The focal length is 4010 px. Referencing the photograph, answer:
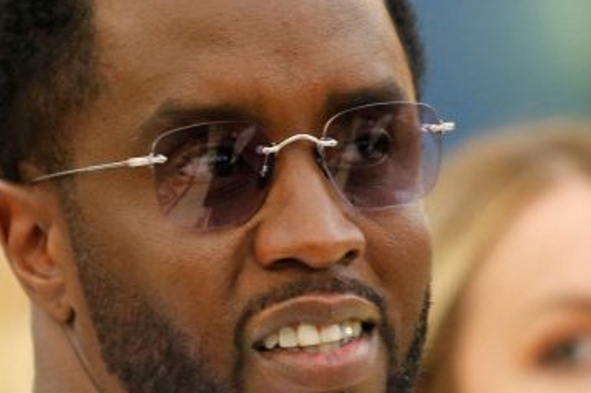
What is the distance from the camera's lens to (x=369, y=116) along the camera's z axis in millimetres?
4691

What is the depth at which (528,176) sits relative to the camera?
8.28 meters

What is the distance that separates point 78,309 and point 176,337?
0.25 metres

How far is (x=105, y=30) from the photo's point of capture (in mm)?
4587

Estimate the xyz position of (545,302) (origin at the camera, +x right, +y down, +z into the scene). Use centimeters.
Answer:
(49, 21, 782)

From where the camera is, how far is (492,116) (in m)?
15.0

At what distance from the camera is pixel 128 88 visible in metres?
4.54

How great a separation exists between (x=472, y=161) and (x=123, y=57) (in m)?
4.00

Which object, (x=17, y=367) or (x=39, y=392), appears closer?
(x=39, y=392)

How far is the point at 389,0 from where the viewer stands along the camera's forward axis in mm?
5128

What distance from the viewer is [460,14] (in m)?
15.2

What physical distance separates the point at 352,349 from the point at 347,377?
0.03 meters

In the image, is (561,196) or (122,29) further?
(561,196)

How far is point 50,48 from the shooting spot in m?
4.73

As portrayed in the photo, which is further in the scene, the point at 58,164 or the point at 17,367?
the point at 17,367

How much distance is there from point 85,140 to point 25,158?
22cm

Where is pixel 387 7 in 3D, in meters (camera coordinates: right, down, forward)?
(0.12, -0.24, 5.09)

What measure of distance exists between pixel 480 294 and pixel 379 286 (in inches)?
135

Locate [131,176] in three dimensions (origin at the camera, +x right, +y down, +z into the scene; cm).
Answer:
(-19, -2, 454)

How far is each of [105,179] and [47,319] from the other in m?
0.35

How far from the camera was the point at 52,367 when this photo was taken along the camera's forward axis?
4.85 metres
